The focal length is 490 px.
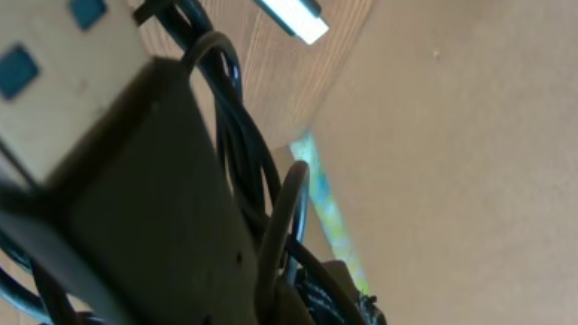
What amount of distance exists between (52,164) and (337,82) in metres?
0.776

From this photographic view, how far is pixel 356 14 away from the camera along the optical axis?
0.623 m

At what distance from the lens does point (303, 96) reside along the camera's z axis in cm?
82.7

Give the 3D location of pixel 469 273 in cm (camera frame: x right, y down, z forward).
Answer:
(22.5, 13.7, 62.6)

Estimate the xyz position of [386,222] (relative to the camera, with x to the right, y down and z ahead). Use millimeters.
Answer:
(157, 97, 805)

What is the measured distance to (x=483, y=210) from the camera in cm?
55.8

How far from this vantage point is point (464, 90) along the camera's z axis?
0.523 meters

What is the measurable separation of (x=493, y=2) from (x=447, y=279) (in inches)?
15.25

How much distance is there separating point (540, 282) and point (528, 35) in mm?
252

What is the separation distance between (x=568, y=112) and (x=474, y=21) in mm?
125

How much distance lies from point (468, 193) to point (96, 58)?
22.44 inches

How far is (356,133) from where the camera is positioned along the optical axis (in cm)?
80.1

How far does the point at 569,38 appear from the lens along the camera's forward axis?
0.386m

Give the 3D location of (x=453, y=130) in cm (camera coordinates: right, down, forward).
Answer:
(18.7, -3.7, 56.2)

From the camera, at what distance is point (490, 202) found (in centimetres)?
54.2

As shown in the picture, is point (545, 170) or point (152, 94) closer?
point (152, 94)

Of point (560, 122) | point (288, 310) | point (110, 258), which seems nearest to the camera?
point (110, 258)

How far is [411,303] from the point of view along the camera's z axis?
2.665 ft

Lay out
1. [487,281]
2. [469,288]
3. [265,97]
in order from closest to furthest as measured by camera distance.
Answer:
[487,281] → [469,288] → [265,97]

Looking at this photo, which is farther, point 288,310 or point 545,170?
point 545,170

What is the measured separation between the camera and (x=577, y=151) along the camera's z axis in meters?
0.417

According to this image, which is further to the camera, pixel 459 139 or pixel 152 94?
pixel 459 139

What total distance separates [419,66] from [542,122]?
0.584 feet
